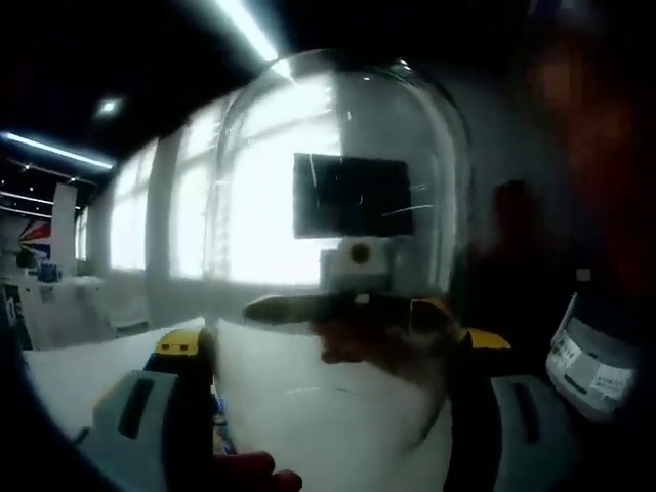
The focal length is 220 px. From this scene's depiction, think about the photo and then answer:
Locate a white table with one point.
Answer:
[73,374]

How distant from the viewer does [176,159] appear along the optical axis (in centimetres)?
178.2

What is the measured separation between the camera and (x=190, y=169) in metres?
1.711

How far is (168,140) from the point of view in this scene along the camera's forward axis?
6.091ft

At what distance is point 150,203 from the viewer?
6.140 feet

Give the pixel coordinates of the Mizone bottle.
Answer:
[217, 425]

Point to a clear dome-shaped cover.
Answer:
[338,236]

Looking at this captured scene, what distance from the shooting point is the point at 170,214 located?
175.4 cm

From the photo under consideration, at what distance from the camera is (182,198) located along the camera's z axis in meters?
1.714

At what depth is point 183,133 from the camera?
5.876 feet
